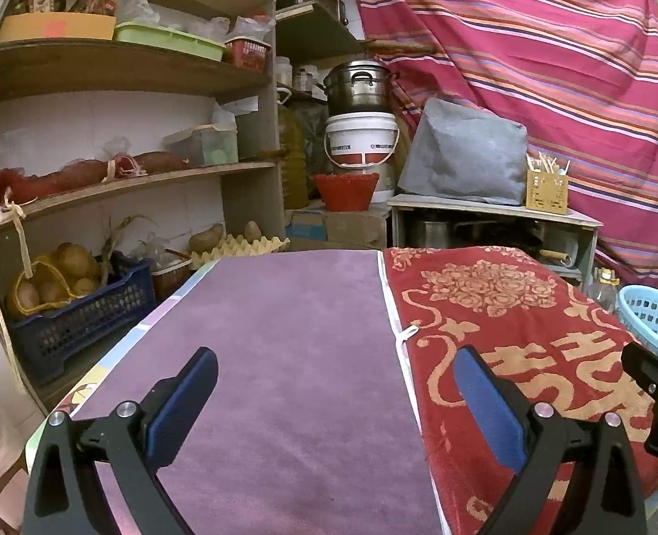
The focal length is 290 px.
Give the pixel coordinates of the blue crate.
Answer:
[82, 313]

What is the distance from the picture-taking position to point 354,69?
0.944m

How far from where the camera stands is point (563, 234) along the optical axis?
30.41 inches

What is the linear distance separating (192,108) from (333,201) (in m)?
0.602

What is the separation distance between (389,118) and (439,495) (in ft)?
3.883

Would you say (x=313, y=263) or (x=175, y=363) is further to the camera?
(x=313, y=263)

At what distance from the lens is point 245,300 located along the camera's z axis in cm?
42.7

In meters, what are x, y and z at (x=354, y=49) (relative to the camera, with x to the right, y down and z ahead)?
(0.118, -1.054, 1.101)

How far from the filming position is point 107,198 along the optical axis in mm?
591

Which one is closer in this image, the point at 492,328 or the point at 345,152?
the point at 492,328

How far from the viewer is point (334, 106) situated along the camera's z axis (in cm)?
104.8

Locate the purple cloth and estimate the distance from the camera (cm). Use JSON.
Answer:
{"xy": [264, 345], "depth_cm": 31.6}

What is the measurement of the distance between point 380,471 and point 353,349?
5.98 inches

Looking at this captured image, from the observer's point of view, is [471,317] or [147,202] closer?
[471,317]

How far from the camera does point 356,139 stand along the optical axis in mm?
1047

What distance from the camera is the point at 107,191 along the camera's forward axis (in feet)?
1.339

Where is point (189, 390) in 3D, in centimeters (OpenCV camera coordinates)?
(-4.7, 4.1, 8.3)

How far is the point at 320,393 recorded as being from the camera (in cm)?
24.1

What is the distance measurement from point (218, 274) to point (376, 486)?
18.89 inches
